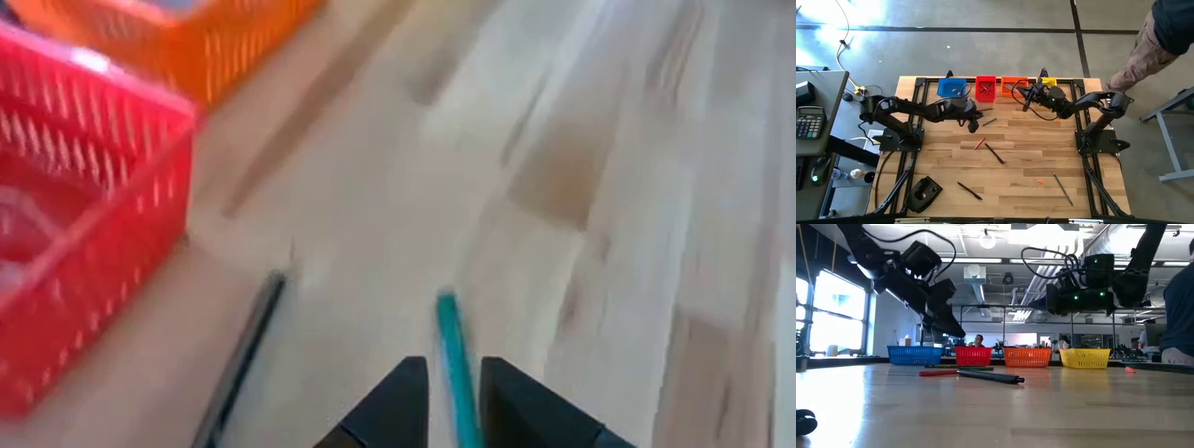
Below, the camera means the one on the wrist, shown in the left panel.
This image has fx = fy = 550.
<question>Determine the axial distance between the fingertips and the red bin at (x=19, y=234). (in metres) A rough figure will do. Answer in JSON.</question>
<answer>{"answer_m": 0.10}</answer>
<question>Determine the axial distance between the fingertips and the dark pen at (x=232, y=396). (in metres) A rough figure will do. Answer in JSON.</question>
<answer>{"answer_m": 0.06}</answer>
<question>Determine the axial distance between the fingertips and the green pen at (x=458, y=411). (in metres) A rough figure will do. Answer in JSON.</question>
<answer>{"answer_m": 0.06}</answer>
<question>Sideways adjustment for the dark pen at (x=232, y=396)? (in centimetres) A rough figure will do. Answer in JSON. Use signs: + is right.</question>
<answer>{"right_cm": -7}</answer>
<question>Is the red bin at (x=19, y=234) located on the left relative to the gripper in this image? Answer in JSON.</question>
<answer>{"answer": true}</answer>
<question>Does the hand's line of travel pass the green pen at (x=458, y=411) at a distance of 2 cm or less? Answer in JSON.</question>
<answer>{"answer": false}</answer>
